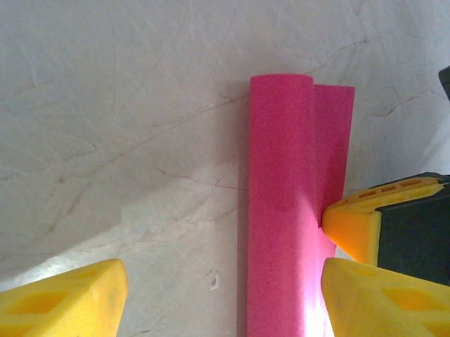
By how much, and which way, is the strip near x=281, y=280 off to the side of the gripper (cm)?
2.7 right
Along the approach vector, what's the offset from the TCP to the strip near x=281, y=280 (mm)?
24
